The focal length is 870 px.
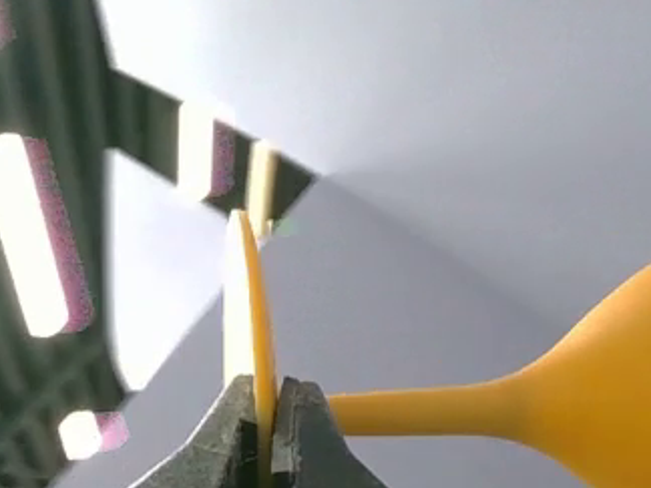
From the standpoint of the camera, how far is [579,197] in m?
0.835

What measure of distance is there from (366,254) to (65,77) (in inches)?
70.67

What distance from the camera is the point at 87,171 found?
2.942m

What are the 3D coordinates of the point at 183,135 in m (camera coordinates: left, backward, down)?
(0.553, -3.412, -0.417)

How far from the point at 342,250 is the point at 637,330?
2.913ft

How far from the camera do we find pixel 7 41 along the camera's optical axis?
223.9 cm

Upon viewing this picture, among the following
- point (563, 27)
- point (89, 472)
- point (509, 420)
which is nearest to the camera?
point (509, 420)

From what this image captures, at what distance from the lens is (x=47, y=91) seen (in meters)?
2.518

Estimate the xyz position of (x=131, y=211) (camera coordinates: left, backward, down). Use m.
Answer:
(0.297, -1.332, -0.048)

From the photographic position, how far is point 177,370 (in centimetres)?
96.6

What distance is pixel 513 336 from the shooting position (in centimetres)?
100.2

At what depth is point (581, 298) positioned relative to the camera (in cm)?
95.3

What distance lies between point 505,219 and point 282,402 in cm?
82.5

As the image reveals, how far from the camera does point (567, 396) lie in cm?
15.6

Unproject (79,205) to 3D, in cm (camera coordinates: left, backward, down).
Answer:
(85.5, -302.2, -12.9)

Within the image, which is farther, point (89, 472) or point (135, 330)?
point (135, 330)

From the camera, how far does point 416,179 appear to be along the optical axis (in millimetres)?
974

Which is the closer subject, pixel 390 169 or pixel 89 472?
pixel 89 472

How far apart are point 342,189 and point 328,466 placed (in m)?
0.989

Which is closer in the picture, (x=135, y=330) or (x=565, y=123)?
(x=565, y=123)

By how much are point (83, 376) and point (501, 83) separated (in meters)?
3.337

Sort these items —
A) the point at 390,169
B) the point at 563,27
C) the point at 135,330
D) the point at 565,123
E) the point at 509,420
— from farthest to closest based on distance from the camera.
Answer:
1. the point at 135,330
2. the point at 390,169
3. the point at 565,123
4. the point at 563,27
5. the point at 509,420

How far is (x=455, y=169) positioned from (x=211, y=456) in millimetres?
834
